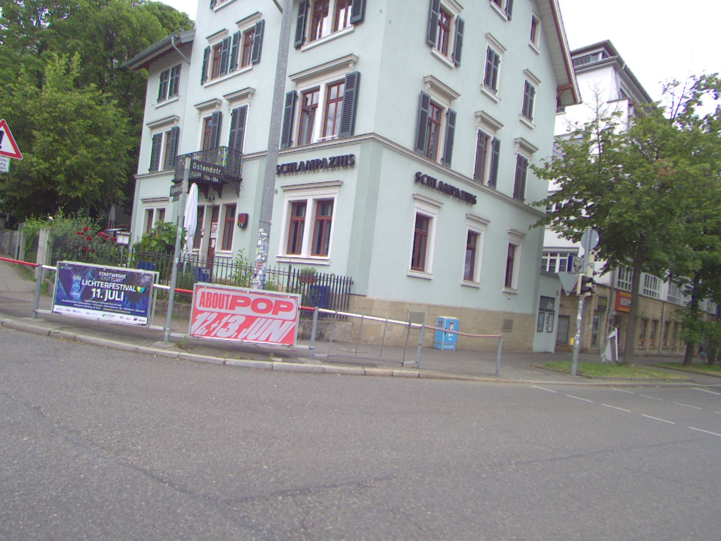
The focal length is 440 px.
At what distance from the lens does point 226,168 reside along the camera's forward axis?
16455mm

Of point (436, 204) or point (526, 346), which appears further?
point (526, 346)

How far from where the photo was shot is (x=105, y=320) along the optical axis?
755cm

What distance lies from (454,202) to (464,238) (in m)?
1.37

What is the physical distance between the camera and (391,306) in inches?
530

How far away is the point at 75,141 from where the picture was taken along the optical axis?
2243cm

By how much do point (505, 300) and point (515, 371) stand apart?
6494mm

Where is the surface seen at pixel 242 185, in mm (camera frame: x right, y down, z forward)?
(-4304, -2961, 16074)

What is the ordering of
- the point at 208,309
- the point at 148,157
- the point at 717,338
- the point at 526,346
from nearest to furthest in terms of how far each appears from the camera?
the point at 208,309, the point at 526,346, the point at 148,157, the point at 717,338

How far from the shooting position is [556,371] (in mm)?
14023

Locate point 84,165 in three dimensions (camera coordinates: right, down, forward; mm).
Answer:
(-14336, -5259, 22418)

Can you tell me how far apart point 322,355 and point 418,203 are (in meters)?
6.67

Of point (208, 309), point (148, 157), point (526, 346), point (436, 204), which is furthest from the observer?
point (148, 157)

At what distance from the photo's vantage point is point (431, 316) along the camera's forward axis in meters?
14.8

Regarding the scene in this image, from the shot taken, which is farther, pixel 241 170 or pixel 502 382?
pixel 241 170

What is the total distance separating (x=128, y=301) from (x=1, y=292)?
5.91 m

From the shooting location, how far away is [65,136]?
22487mm

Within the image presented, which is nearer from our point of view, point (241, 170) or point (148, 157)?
point (241, 170)

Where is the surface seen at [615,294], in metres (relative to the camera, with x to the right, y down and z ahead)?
(15.73, 1.43, 28.35)

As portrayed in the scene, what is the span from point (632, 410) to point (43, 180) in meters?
25.8

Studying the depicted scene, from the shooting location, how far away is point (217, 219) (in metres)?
17.5

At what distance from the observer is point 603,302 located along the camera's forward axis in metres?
26.7

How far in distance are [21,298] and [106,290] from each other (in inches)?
170
